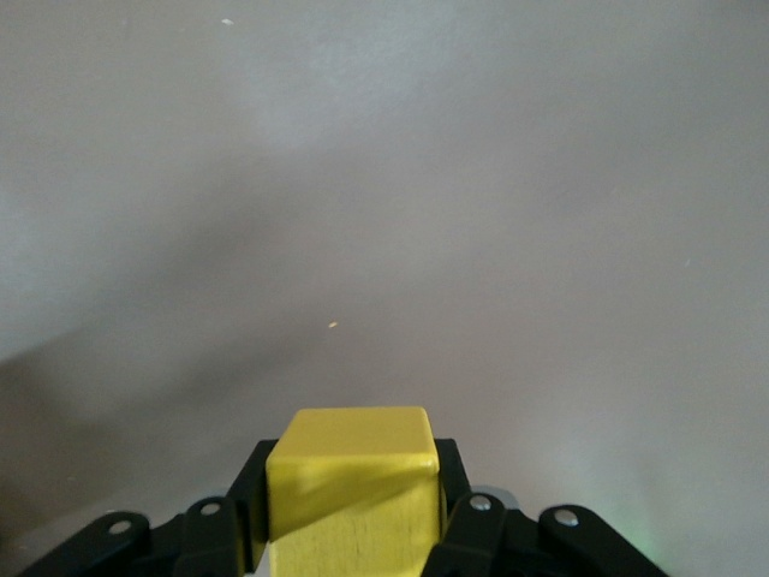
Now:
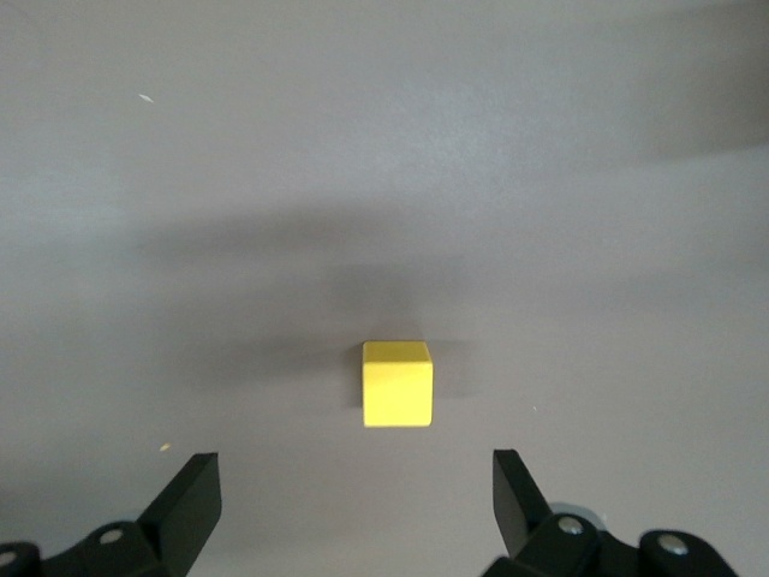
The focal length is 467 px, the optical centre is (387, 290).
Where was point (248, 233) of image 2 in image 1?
[351, 117]
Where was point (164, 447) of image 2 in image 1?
[332, 325]
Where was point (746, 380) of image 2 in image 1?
out of view
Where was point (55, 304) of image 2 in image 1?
[210, 236]
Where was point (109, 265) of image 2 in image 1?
[244, 185]
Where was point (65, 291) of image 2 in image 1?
[214, 222]
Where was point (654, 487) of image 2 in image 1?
[725, 223]
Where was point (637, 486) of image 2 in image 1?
[712, 227]
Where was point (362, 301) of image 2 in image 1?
[460, 144]
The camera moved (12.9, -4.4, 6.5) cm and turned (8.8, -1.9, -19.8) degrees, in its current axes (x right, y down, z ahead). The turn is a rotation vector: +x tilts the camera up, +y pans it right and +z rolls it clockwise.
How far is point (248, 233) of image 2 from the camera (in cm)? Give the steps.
Match in image 1: (351, 117)
Lens distortion: small
Corrected for the turn = (351, 117) rotated by (-8.8, 1.9, 19.8) degrees = (414, 194)
Parallax in x = 414 − 248 = 166 px
Pixels from centre = 414 − 387 = 27 px
Depth = (focal length × move right − pixels from centre × move ahead) ÷ parallax = (467 × 12.9 − 27 × 6.5) ÷ 166 = (6024.3 − 175.5) ÷ 166 = 5848.8 ÷ 166 = 35.2 cm
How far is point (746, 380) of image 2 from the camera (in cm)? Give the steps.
Match in image 1: out of view, so can't triangulate
Estimated depth ≈ 38.4 cm
